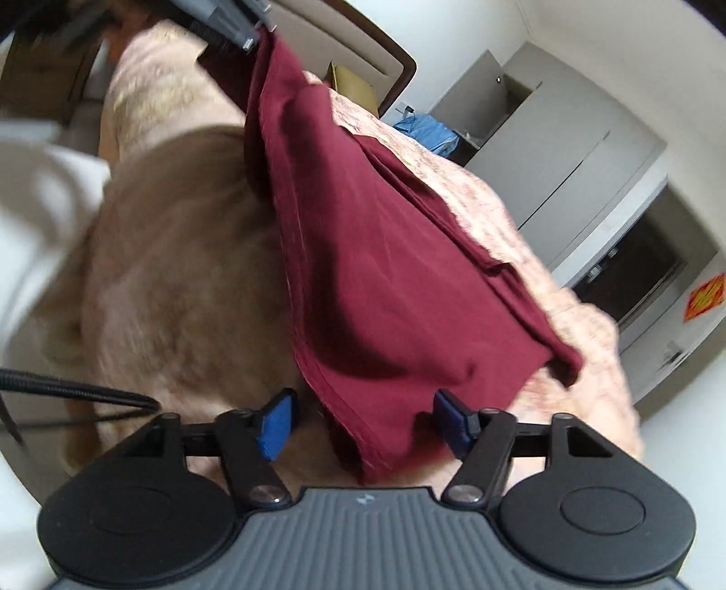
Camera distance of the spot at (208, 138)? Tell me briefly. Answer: Maybe 0.8 ft.
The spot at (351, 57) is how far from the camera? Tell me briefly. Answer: 5.5 ft or so.
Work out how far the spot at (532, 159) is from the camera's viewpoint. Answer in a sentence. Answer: It's roughly 8.6 ft from the lens.
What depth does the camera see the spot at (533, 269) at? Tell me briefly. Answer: Approximately 3.4 ft.
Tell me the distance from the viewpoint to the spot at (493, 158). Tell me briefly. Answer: Roughly 9.3 ft.
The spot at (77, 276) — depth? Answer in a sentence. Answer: The camera is 0.7 ft from the spot at (77, 276).
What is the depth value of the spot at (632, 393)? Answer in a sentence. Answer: It's roughly 5.7 ft from the lens.
